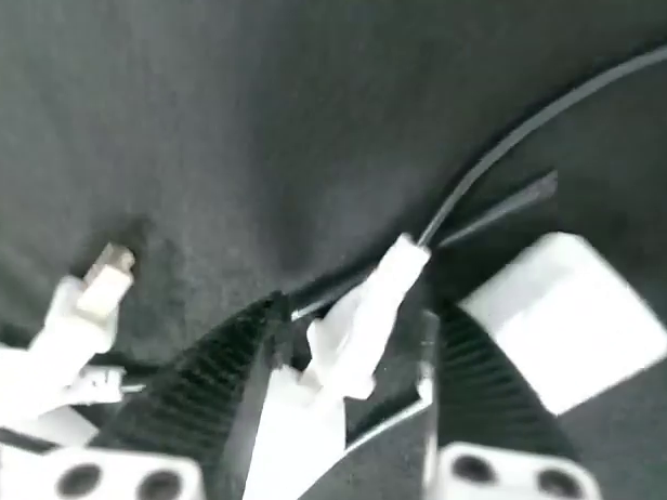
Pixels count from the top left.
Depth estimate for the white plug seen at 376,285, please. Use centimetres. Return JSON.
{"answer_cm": 12.0}
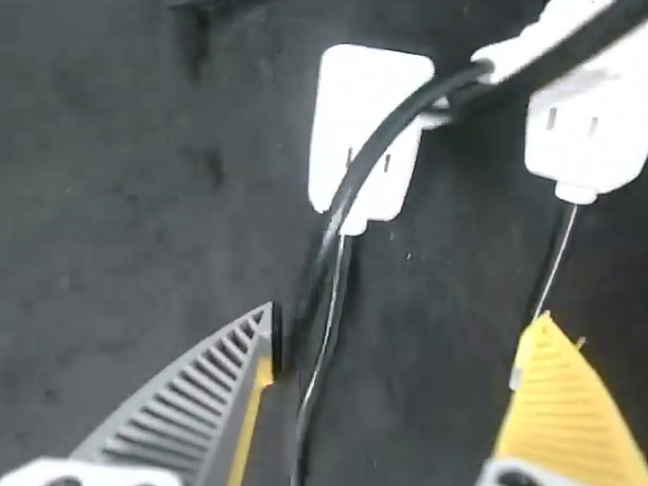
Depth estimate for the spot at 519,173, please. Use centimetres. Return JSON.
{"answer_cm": 17.2}
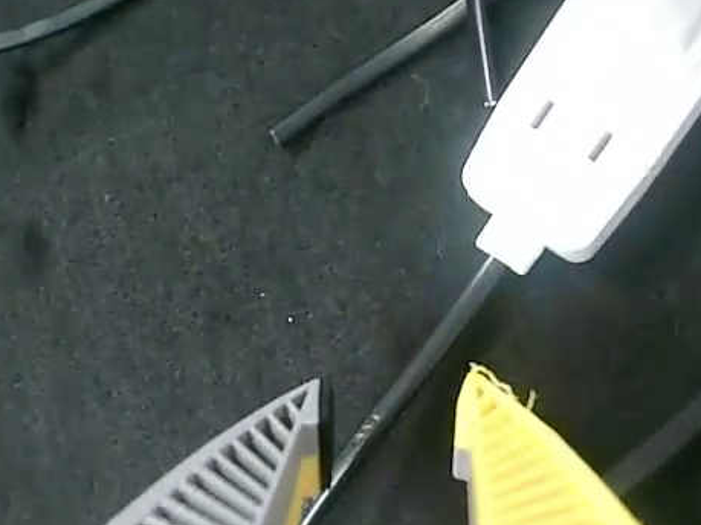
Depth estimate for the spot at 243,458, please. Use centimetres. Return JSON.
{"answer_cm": 10.5}
